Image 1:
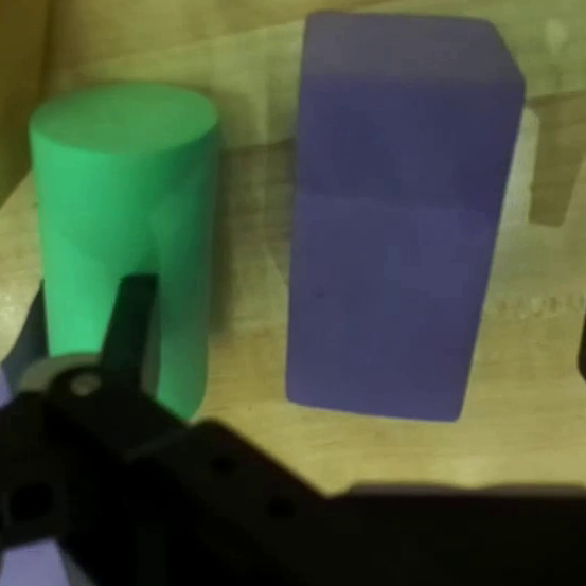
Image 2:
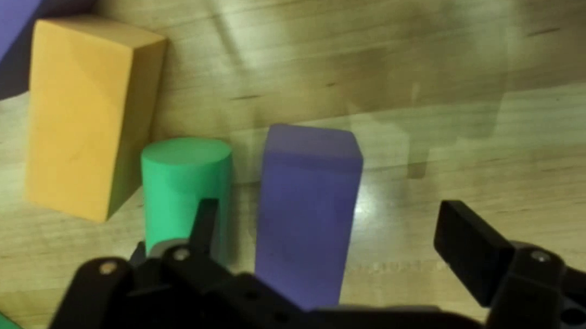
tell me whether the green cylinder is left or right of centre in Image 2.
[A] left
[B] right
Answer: [A]
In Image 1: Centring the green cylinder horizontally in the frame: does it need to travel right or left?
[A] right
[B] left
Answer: [A]
